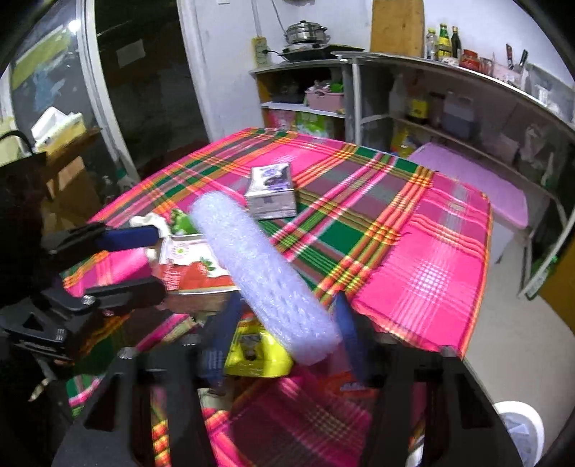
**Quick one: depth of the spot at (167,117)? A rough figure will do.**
approx. 233cm

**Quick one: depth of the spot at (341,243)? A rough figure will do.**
approx. 21cm

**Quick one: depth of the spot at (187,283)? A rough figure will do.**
approx. 13cm

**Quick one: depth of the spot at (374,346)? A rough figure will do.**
approx. 7cm

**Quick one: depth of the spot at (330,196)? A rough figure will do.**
approx. 27cm

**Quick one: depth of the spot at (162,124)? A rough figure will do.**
approx. 234cm

